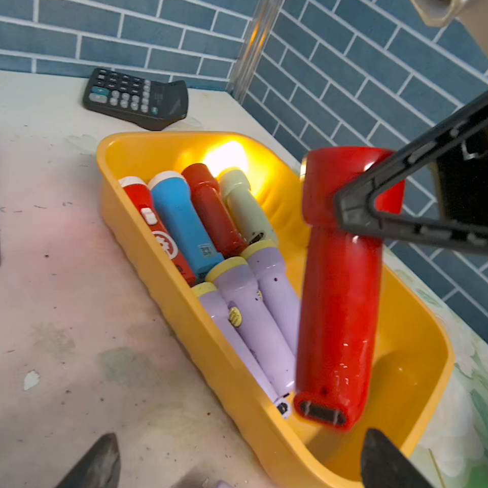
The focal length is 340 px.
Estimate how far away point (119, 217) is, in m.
0.301
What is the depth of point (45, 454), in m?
0.208
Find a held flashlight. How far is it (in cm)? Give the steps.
Position in the image: (339, 295)
Opposite edges: (302, 284), (380, 291)
Size in pixels = √((380 - 302)² + (291 - 284)²) = 78 px
Physical size ≈ 3.4 cm
Distance = focal length × physical size / size in pixels = 340 × 3.4 / 78 = 14.8 cm
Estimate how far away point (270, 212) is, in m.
0.469
